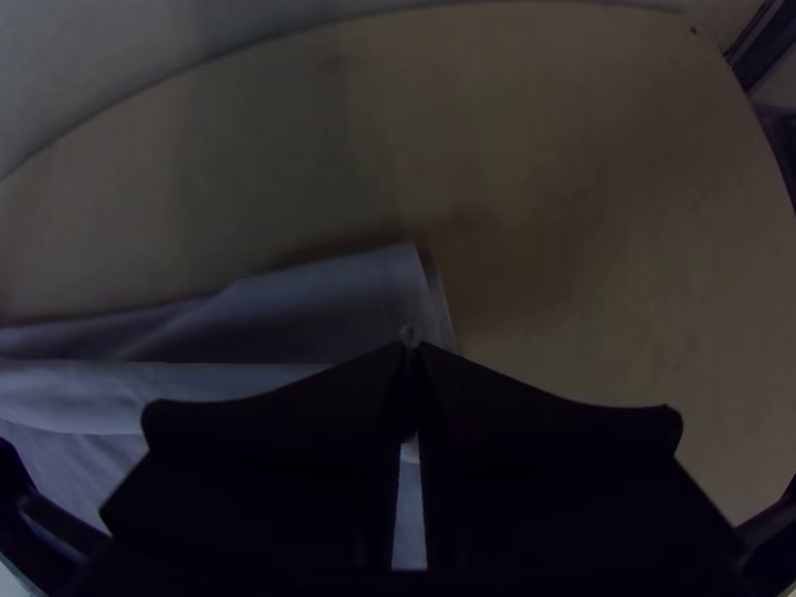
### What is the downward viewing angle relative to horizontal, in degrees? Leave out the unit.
82

